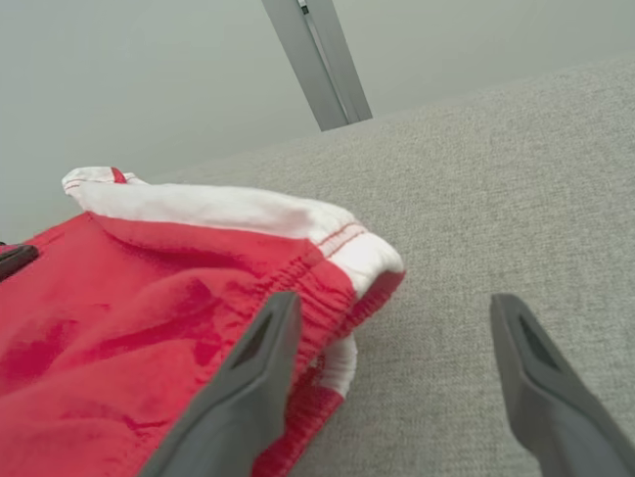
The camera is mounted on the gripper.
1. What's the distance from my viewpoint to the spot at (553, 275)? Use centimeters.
Estimated at 15.0 cm.
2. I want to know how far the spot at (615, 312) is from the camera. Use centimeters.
Estimated at 13.1 cm.
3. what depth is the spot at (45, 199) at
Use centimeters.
Its depth is about 83.9 cm.
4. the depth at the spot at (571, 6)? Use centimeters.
Roughly 49.6 cm.
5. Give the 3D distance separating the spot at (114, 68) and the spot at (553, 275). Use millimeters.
658 mm
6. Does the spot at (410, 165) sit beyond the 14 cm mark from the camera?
yes
